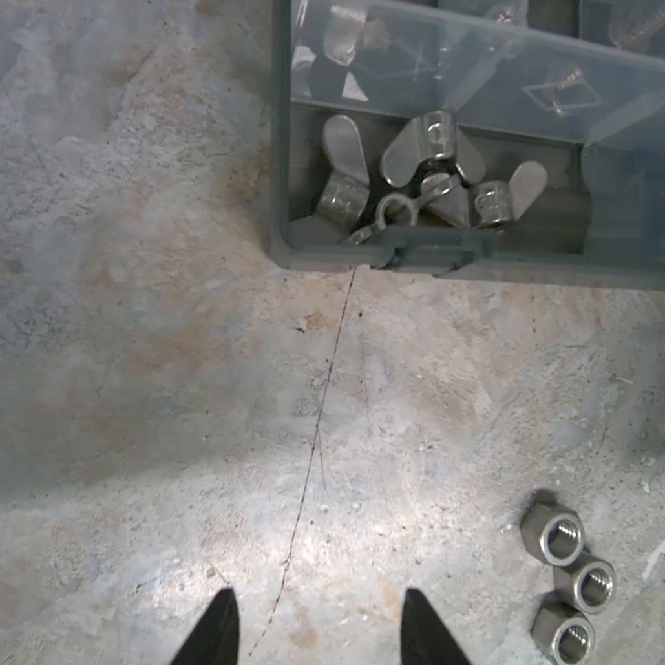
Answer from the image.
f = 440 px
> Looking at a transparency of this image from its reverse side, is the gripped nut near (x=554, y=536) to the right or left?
left
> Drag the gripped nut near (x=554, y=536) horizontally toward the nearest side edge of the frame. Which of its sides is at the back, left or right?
left
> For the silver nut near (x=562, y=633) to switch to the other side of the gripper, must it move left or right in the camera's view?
left
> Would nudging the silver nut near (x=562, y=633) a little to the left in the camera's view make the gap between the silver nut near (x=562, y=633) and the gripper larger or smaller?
smaller
